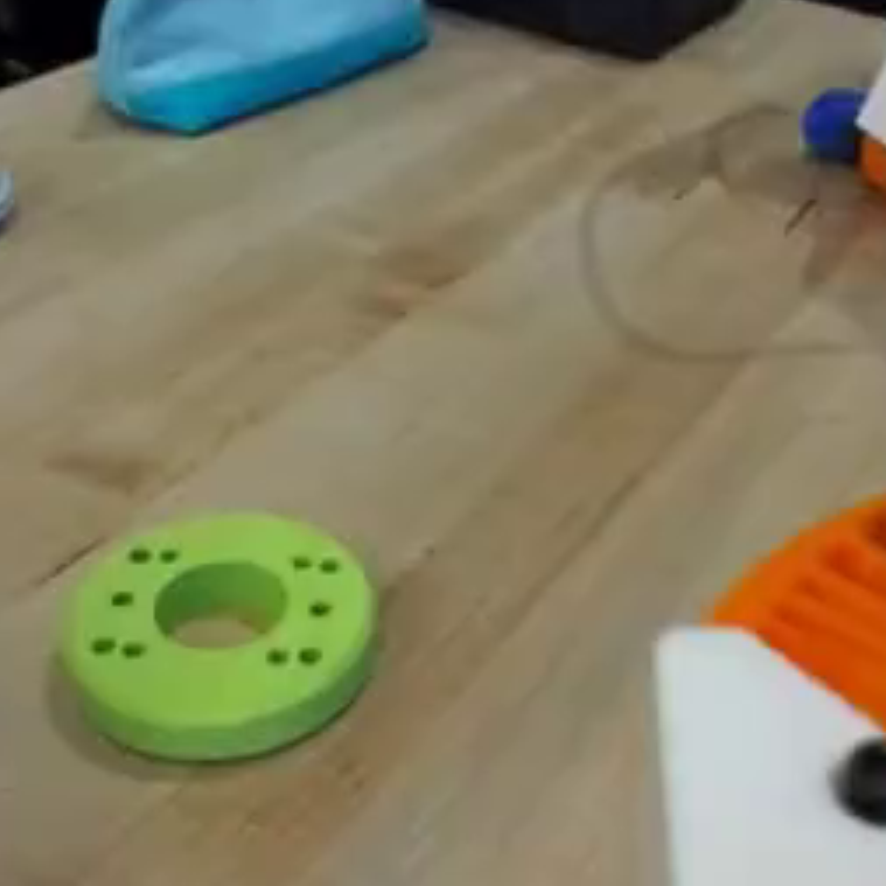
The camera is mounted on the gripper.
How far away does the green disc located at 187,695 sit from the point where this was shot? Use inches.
13.6 inches.
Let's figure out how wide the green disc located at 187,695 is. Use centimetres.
8.5 centimetres.
